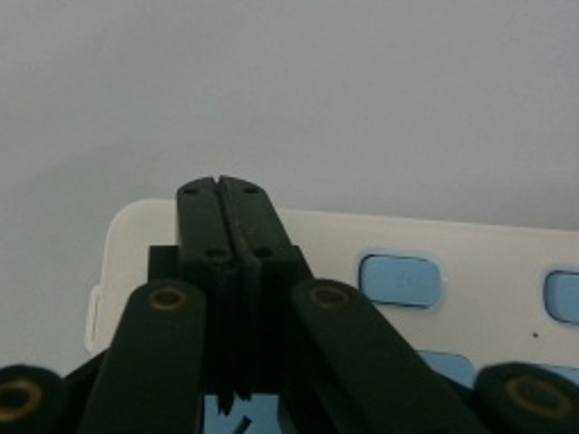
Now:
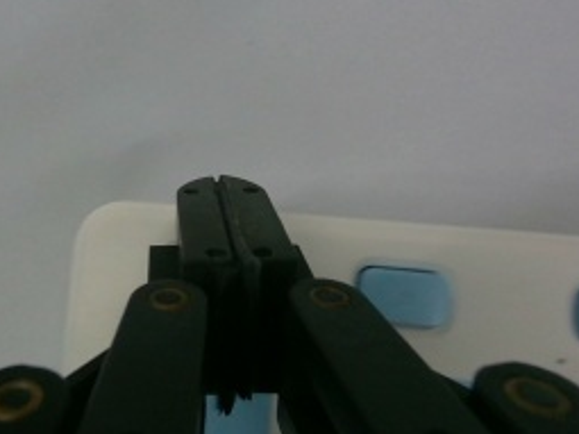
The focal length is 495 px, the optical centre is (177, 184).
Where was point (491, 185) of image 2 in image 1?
[468, 193]
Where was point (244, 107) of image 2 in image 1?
[249, 124]
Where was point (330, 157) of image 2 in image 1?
[327, 169]
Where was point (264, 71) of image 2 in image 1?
[267, 92]
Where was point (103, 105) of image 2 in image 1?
[120, 121]
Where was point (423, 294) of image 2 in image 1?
[417, 279]
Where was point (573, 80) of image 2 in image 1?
[533, 104]
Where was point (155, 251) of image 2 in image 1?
on the gripper
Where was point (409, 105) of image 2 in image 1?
[396, 123]
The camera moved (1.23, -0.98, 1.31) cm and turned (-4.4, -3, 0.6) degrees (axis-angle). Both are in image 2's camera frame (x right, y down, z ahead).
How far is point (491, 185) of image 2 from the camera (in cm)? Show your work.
Match in image 1: (468, 193)
Lens distortion: small
Corrected for the turn = (468, 193) rotated by (4.4, 3, -0.6) degrees = (504, 151)
Parallax in y = 151 - 185 = -34 px
Pixels from centre = 151 - 184 = -33 px
Depth = (focal length × move down - pixels from centre × move ahead) / parallax = (495 × (-0.98) - (-33) × 1.31) / (-34) = (-485.1 - (-43.23)) / (-34) = -441.87 / (-34) = 13.0 cm
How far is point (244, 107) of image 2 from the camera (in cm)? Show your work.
Match in image 1: (249, 124)
Lens distortion: small
Corrected for the turn = (249, 124) rotated by (4.4, 3, -0.6) degrees = (276, 83)
Parallax in x = 276 - 244 = 32 px
Pixels from centre = 276 - 177 = 99 px
Depth = (focal length × move right - pixels from centre × move ahead) / parallax = (495 × 1.23 - 99 × 1.31) / 32 = (608.85 - 129.69) / 32 = 479.16 / 32 = 15.0 cm
